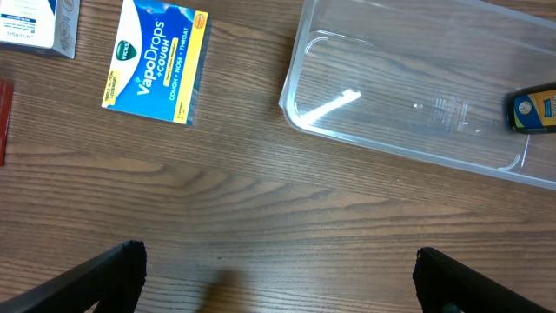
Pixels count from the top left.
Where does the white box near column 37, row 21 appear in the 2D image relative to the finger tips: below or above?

Above.

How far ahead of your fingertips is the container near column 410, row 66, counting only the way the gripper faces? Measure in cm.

26.6 cm.

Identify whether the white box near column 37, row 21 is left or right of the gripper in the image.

Left.

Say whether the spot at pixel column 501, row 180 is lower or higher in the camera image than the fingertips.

Higher.

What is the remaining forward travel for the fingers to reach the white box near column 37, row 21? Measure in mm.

209 mm.

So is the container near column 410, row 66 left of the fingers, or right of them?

Right.

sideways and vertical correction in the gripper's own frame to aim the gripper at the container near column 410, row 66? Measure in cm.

Right by 15.2 cm; up by 2.4 cm.

